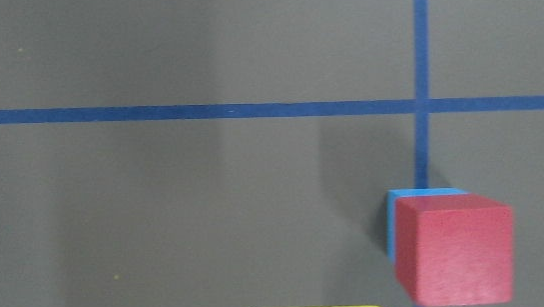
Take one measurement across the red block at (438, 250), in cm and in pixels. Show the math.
Actual size ≈ 6.5 cm
Edges: (396, 250), (512, 250)
Size in pixels = 512 - 396 = 116 px
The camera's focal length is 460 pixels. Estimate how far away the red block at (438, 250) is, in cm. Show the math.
Distance = focal length · actual size / size in pixels = 460 · 6.5 / 116 = 25.8 cm
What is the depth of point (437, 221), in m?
0.246
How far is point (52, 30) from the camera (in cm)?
32.9
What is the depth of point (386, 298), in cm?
34.1
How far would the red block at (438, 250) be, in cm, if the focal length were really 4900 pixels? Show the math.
Distance = focal length · actual size / size in pixels = 4900 · 6.5 / 116 = 274.6 cm
